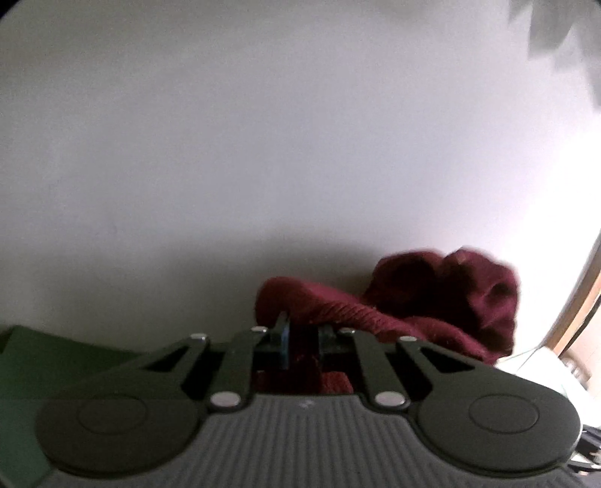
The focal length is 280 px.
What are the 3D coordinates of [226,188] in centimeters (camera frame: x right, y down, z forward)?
(-9.5, -6.7, 29.8)

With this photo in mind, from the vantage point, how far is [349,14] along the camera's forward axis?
23.0cm

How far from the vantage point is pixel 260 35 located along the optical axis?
0.720 ft

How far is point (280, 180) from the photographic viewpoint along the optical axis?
31.4 cm

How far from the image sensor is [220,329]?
39.6cm

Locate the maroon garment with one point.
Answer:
(443, 300)

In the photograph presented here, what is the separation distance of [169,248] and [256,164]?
148 millimetres

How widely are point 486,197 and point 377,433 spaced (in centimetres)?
43.8

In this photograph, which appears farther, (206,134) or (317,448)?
(206,134)

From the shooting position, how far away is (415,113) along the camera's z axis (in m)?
0.299

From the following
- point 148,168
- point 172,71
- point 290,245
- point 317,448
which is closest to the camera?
point 317,448

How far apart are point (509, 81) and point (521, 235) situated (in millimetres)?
289

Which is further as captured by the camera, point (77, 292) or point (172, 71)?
point (77, 292)

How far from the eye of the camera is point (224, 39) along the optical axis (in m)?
0.210

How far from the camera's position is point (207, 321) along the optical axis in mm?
381

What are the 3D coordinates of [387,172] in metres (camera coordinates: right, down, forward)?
(0.098, -0.095, 0.331)

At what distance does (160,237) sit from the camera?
0.295m

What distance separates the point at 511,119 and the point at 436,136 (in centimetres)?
16.6
